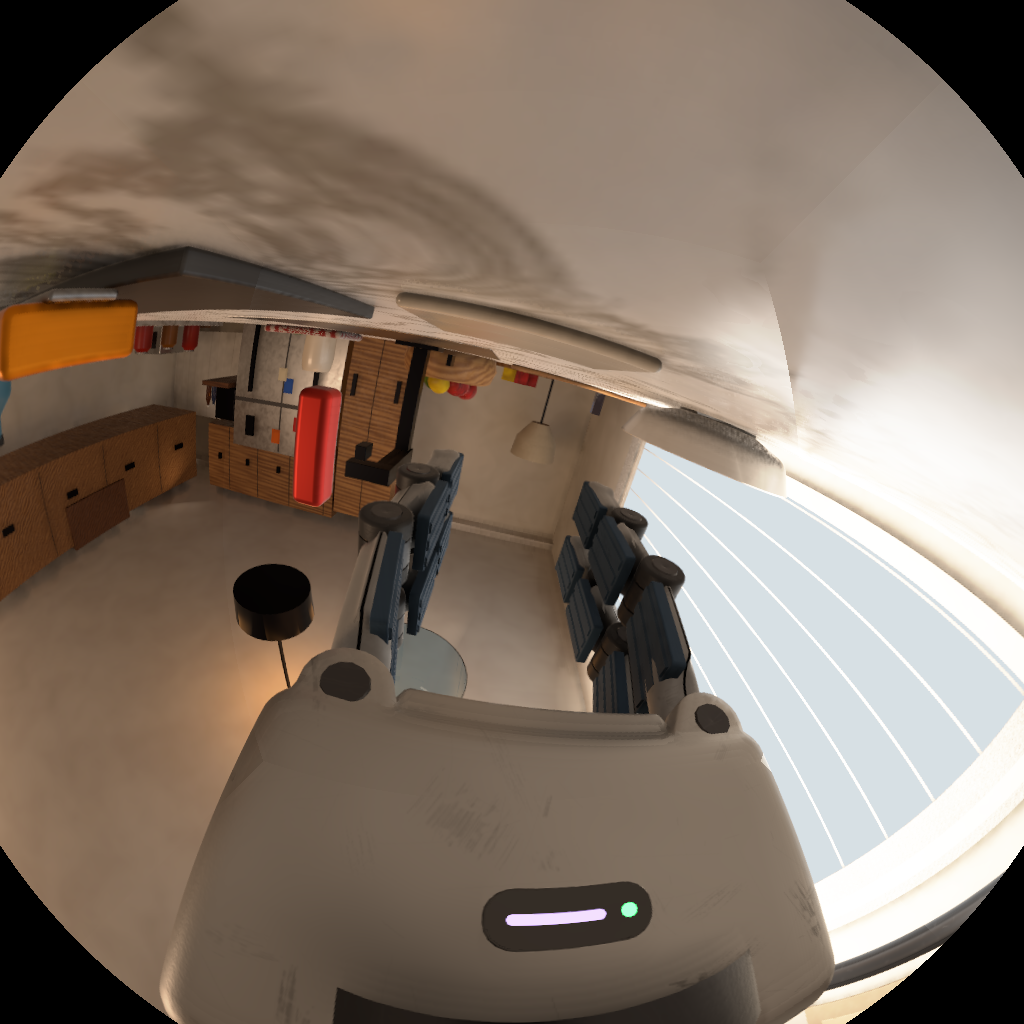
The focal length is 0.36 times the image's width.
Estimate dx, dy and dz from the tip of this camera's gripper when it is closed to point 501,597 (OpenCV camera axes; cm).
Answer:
(-9.1, 72.8, 297.2)

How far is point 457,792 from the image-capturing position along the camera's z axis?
0.112ft

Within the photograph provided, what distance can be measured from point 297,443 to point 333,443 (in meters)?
0.016

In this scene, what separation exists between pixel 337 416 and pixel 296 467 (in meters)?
0.028

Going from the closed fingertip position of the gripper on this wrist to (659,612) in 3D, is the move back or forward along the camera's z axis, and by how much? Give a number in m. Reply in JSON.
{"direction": "back", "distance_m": 0.066}

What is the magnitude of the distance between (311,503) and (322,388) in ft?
0.163

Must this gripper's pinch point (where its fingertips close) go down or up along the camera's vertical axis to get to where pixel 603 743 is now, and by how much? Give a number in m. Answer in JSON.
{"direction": "down", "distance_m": 0.024}

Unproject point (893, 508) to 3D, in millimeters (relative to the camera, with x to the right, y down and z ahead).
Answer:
(958, -9, 568)

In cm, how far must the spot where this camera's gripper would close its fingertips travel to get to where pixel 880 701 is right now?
99.6

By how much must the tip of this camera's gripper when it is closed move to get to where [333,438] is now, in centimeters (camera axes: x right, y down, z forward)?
(-7.7, -4.1, -0.6)

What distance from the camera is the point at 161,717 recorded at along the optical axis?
42.57 inches

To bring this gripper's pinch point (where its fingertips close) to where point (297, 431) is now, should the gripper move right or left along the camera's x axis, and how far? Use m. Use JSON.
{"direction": "left", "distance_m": 0.089}

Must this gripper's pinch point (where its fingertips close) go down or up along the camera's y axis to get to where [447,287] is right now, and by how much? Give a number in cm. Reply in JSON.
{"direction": "up", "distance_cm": 9.5}

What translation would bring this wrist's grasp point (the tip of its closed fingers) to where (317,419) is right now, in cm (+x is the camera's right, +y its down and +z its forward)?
(-7.8, -4.7, -1.8)

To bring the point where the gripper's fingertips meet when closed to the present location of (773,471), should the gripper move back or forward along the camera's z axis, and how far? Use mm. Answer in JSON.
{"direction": "forward", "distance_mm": 290}

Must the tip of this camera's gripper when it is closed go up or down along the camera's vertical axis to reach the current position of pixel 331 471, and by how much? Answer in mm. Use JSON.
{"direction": "up", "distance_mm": 28}

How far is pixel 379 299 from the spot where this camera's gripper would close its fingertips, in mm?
159

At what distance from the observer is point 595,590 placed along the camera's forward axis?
0.438 feet

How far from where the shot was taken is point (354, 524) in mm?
3574

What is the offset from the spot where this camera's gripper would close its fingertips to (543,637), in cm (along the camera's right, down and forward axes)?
(24.5, 97.0, 260.6)
